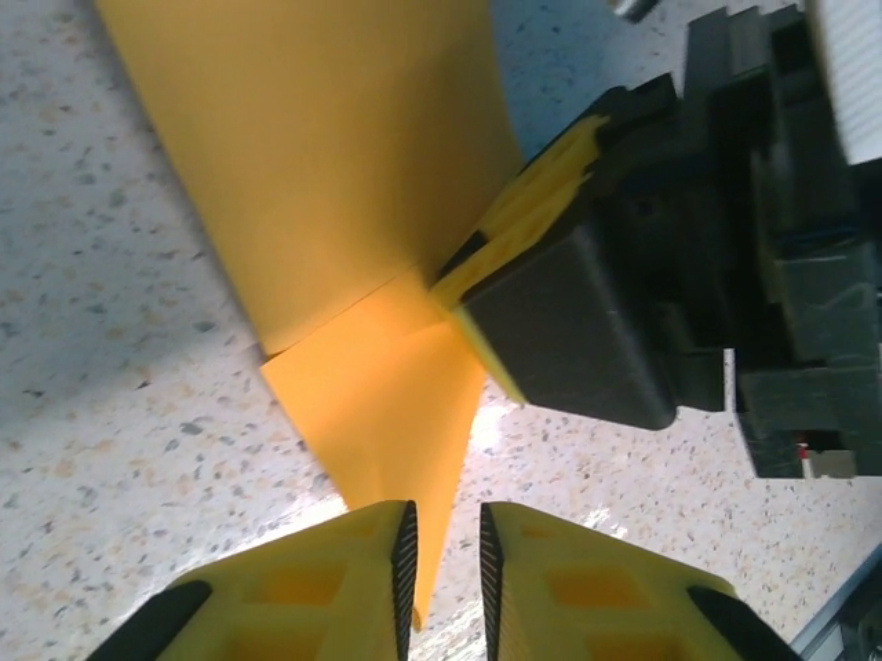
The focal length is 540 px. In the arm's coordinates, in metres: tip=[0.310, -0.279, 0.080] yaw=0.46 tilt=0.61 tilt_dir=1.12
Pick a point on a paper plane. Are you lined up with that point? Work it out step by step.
Paper plane: at (331, 179)
Where the gripper would land if lowered straight down: (334, 427)
Offset right in the image ≈ 0.001 m
Offset up in the image ≈ 0.069 m
Image right, in the arm's axes = (cos(yaw), sin(yaw)) = (cos(0.46), sin(0.46)) = (0.896, 0.444)
Image up, in the arm's axes = (-sin(yaw), cos(yaw)) = (-0.444, 0.896)
Move = offset right * image right + offset up * image up = 0.001 * (0.896, 0.444) + 0.069 * (-0.444, 0.896) = (-0.030, 0.062) m
New position = tip + move = (0.310, -0.279) + (-0.030, 0.062) = (0.280, -0.217) m
Length of the move = sqrt((-0.030)^2 + 0.062^2) = 0.069 m
Lined up (within 0.02 m)? 0.069 >= 0.02, so no
